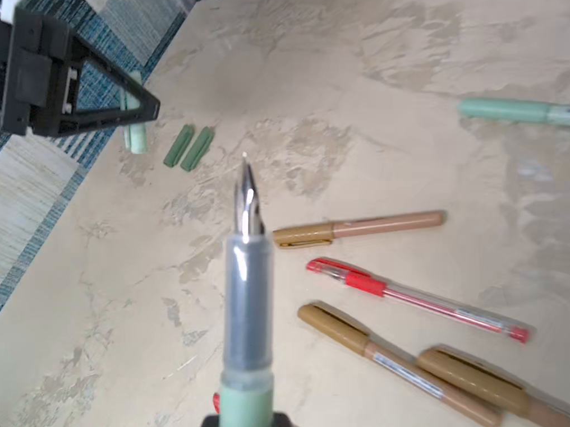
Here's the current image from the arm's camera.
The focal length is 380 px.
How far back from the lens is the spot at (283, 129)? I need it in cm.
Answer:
around 41.8 cm
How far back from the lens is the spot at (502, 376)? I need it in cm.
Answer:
around 22.9 cm
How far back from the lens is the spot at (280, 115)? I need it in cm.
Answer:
around 43.1 cm
